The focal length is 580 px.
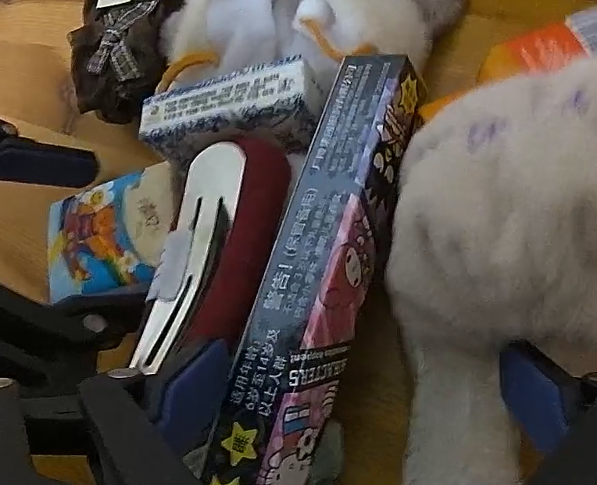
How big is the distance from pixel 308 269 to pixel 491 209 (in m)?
0.055

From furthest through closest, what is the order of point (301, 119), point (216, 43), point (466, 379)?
point (216, 43), point (301, 119), point (466, 379)

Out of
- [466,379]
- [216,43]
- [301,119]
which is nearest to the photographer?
[466,379]

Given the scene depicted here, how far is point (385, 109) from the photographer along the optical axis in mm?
169

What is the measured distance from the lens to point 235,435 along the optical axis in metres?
0.153

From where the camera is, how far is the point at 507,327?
139 mm

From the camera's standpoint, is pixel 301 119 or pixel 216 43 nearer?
pixel 301 119

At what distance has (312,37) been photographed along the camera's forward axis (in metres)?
0.207

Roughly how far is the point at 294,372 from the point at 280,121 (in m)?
0.083

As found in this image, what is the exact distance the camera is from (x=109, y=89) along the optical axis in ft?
0.842

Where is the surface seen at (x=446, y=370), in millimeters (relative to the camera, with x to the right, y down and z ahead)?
(42, 37, 160)

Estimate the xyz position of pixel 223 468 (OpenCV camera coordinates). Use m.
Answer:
(-0.022, 0.063, 0.152)

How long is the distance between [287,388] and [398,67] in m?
0.102

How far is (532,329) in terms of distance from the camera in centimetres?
13.5

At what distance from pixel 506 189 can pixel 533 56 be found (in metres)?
0.067

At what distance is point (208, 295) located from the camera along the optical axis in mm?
164

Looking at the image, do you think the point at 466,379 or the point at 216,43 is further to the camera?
the point at 216,43

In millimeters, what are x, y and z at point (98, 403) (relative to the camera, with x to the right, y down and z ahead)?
(-31, 25, 85)

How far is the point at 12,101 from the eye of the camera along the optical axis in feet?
1.145

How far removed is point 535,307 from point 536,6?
157mm

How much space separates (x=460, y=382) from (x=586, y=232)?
6.1cm

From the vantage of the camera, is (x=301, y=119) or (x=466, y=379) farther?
(x=301, y=119)

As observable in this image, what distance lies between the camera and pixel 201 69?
22.4cm
